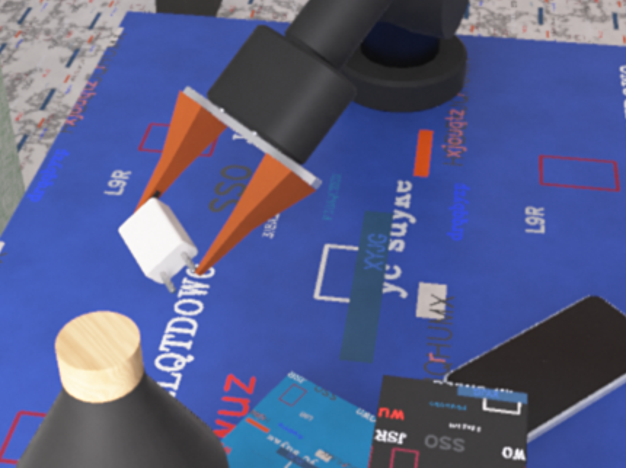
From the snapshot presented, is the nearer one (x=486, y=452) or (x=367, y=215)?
(x=486, y=452)

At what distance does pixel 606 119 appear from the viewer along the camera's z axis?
3.529ft

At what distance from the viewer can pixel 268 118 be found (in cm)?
71.0

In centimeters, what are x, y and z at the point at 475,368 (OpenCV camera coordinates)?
(11.6, 9.6, 81.5)

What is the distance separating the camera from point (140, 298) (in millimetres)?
883

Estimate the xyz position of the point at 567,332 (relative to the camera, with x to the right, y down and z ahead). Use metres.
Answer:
(0.187, 0.072, 0.844)

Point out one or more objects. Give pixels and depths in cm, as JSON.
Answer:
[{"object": "plug", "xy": [159, 241], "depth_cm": 73.0}, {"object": "phone", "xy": [565, 361], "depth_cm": 82.1}]

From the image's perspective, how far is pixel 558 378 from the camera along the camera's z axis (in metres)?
0.808

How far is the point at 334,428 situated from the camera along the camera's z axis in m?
0.744

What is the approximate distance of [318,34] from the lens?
718 mm

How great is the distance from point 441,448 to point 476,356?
32.5 centimetres

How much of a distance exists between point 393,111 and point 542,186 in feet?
0.549

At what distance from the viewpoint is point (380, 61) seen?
3.552ft

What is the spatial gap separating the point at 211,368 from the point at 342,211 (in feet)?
0.683

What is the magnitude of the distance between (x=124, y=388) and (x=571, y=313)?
1.711 ft

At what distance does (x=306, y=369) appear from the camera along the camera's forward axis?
0.825 meters
